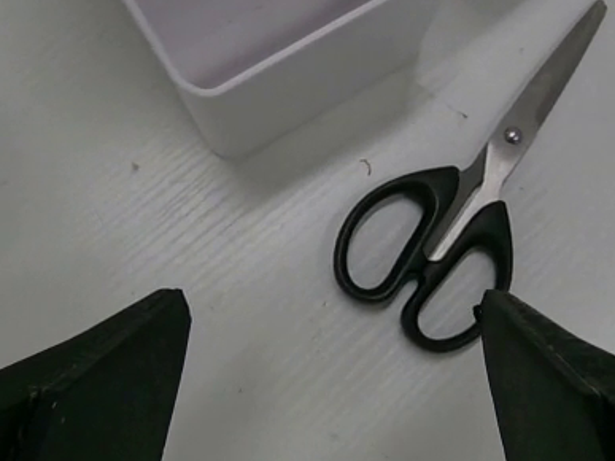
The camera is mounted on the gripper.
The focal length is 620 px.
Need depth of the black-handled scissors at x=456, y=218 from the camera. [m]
The black-handled scissors at x=456, y=218 sits about 0.226 m away.

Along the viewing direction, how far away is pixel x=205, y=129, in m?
0.198 m.

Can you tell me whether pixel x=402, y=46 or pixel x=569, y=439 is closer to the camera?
It looks like pixel x=569, y=439 is nearer.

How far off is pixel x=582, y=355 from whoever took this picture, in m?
Roughly 0.096 m.

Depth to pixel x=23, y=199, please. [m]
Maybe 0.227 m.

